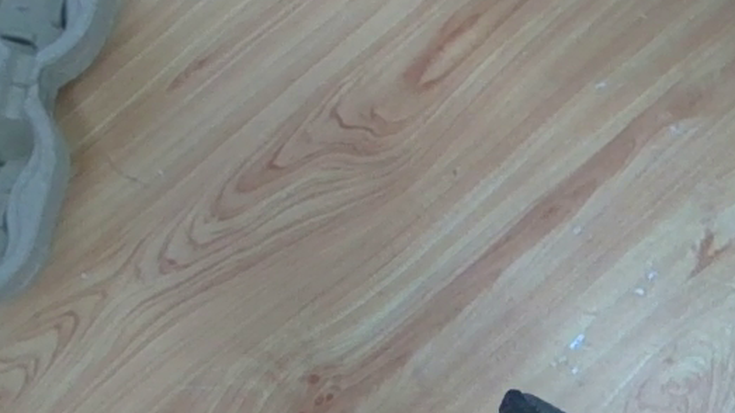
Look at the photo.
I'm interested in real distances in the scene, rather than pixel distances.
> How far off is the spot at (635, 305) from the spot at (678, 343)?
26 millimeters
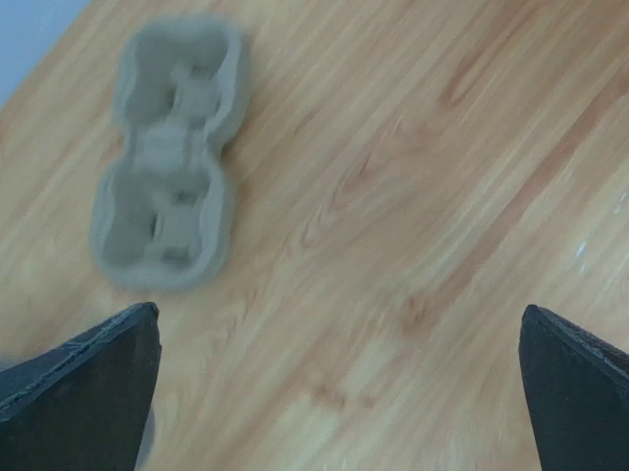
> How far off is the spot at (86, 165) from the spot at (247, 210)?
164 millimeters
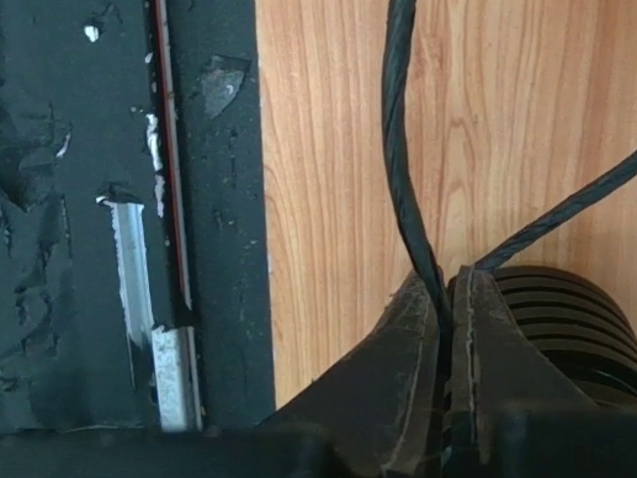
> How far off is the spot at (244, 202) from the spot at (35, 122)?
82 millimeters
